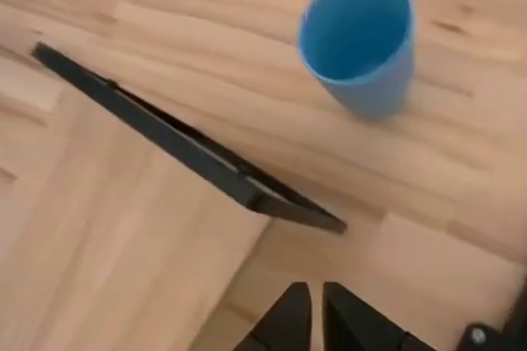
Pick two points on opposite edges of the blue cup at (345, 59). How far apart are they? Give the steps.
Actual size ≈ 7.8 cm
Opposite edges: (301, 59), (414, 59)
Size in the image = 414 − 301 = 113 px
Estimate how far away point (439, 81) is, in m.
0.351
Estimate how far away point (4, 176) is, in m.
0.535
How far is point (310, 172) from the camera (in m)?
0.383
